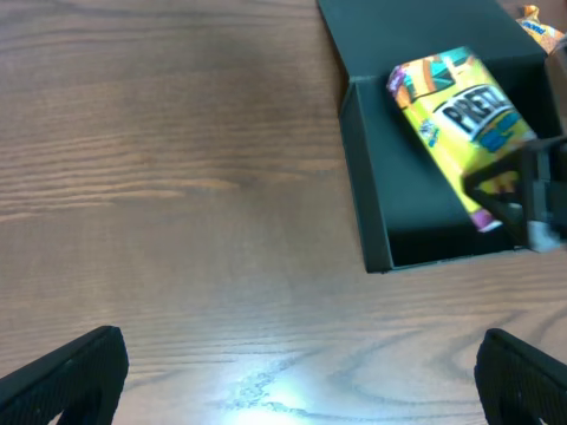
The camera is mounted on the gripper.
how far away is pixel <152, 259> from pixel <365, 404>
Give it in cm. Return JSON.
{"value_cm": 26.7}
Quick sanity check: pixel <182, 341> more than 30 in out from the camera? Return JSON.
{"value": false}
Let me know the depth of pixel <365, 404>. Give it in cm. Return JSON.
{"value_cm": 38.7}
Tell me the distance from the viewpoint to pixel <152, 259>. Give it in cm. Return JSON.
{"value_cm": 41.0}
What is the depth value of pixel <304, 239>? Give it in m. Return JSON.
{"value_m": 0.415}
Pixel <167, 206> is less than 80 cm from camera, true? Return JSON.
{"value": true}
